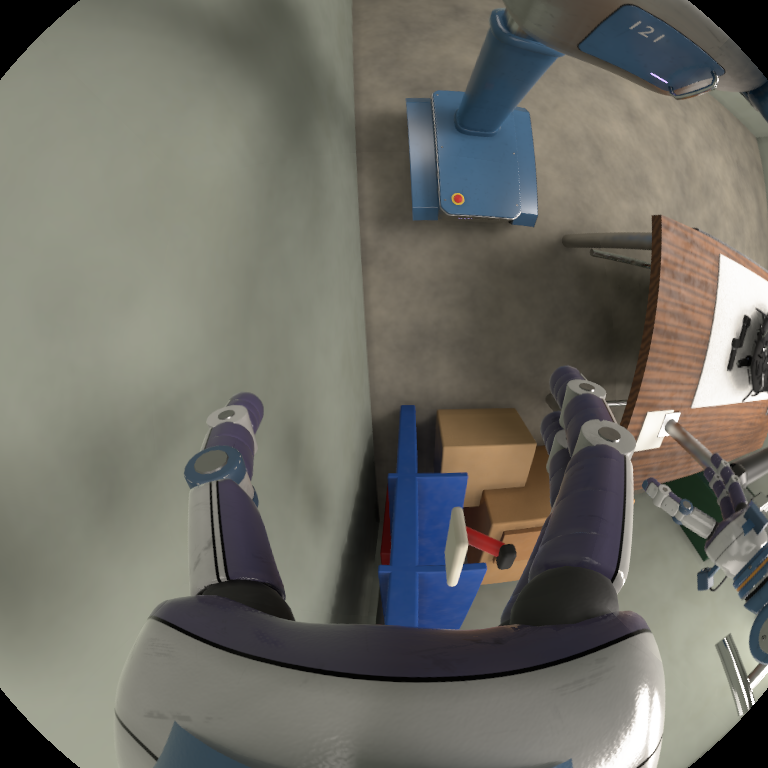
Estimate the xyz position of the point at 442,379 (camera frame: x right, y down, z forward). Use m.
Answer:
(0.300, -0.023, 1.495)

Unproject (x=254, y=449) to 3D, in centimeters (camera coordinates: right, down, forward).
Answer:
(-5.2, 2.6, 10.8)

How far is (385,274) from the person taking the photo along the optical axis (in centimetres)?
130.3

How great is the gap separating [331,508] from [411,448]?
52.9cm

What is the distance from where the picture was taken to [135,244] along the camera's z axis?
0.519 ft

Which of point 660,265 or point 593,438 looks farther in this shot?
point 660,265

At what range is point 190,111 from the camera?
162 millimetres

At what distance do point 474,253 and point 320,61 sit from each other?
1.02 metres

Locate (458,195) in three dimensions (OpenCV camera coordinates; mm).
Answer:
(271, -685, 899)

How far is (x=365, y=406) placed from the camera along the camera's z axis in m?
1.41

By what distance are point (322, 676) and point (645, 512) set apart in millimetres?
2836

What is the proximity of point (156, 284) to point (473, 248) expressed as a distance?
130.8 centimetres

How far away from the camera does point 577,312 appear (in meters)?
1.28

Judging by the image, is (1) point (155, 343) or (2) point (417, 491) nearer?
(1) point (155, 343)

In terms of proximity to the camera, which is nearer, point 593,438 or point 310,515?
point 593,438

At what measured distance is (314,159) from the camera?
557 millimetres

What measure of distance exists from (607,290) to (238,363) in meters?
1.70

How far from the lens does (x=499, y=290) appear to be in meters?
1.29

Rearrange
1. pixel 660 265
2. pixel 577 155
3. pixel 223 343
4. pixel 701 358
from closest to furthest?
pixel 223 343
pixel 660 265
pixel 701 358
pixel 577 155

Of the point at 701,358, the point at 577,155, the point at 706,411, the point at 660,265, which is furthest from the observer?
the point at 577,155

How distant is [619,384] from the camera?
4.629 ft

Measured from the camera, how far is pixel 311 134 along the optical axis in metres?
0.51

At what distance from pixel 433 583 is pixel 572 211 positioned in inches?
65.51
